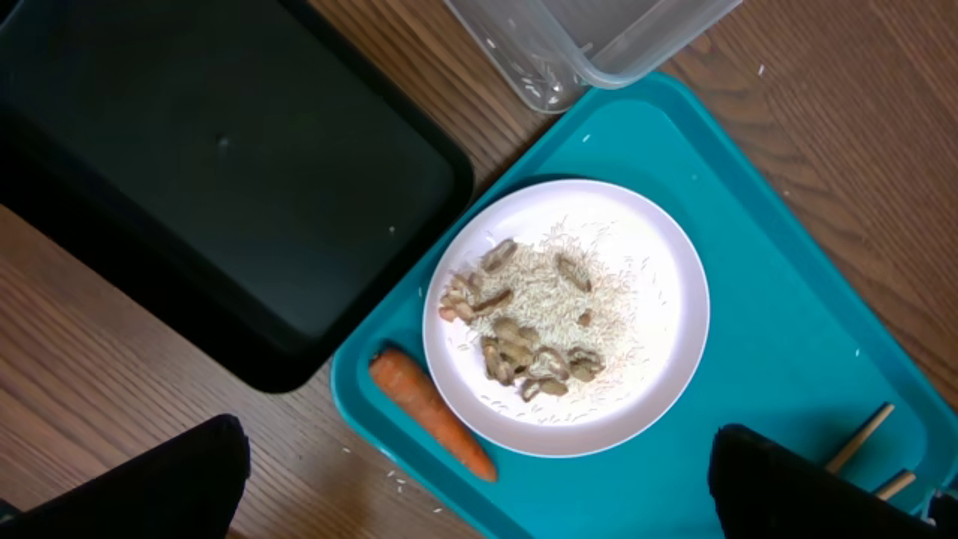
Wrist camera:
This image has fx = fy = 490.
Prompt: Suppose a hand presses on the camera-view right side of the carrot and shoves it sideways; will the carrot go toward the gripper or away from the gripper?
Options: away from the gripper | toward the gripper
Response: away from the gripper

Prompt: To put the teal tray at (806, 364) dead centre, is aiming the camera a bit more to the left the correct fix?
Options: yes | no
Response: no

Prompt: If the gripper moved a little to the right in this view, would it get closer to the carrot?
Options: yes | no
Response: no

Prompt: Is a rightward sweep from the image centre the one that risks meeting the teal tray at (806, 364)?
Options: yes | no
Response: yes

